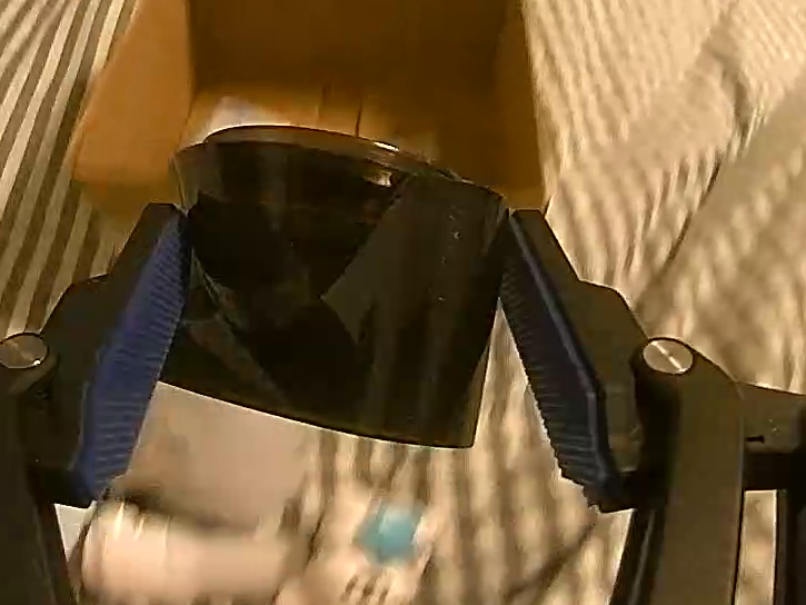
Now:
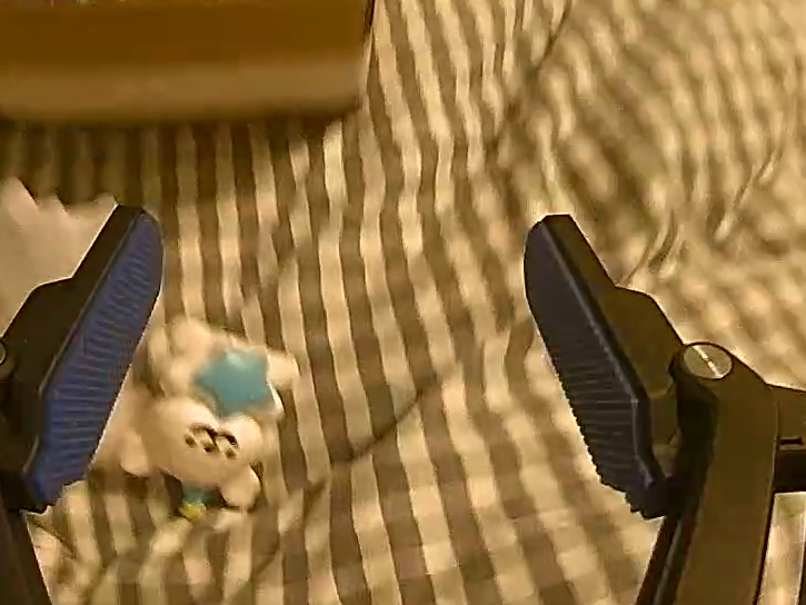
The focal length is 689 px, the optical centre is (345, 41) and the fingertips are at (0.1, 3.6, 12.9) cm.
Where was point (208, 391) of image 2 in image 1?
[363, 550]
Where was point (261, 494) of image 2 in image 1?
out of view
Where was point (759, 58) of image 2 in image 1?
out of view
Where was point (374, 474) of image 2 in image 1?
out of view
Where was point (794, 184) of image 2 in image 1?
out of view
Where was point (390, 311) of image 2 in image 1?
[531, 482]
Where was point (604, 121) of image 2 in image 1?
[721, 325]
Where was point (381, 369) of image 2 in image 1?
[519, 532]
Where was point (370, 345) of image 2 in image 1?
[510, 511]
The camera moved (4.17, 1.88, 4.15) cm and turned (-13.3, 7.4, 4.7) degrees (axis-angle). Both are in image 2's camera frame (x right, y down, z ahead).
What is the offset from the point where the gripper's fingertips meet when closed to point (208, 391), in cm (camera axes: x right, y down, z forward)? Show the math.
In image 1: (363, 550)
Lens distortion: too large to triangulate
Depth by eye ~ 21.4 cm
Right of the camera ~ -4.8 cm
Down from the camera ~ 12.2 cm
From the fingertips = (right, down, depth) - fingertips = (-4.8, 12.2, 21.4) - (0.1, 3.6, 12.9) = (-4.9, 8.6, 8.5) cm
Between the fingers? no
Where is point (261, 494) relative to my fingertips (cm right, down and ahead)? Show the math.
In image 1: out of view, so can't triangulate
Depth by eye ~ 21.7 cm
Right of the camera ~ -3.1 cm
Down from the camera ~ 17.1 cm
From the fingertips = (right, down, depth) - fingertips = (-3.1, 17.1, 21.7) - (0.1, 3.6, 12.9) = (-3.2, 13.5, 8.8) cm
Between the fingers? no
